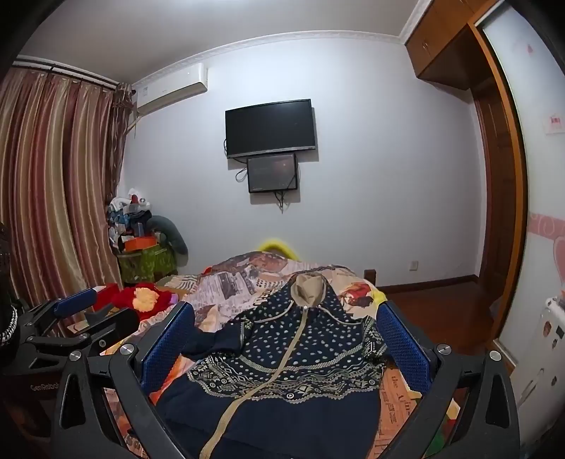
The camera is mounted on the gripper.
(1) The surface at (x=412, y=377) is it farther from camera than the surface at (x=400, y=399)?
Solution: no
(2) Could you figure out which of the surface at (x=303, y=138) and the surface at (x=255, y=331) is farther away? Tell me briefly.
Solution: Probably the surface at (x=303, y=138).
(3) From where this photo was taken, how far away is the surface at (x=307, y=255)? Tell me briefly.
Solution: Roughly 6 feet from the viewpoint.
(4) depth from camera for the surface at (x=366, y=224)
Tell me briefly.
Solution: Close to 6 feet.
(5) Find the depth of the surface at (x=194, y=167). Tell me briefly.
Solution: 6 feet from the camera.
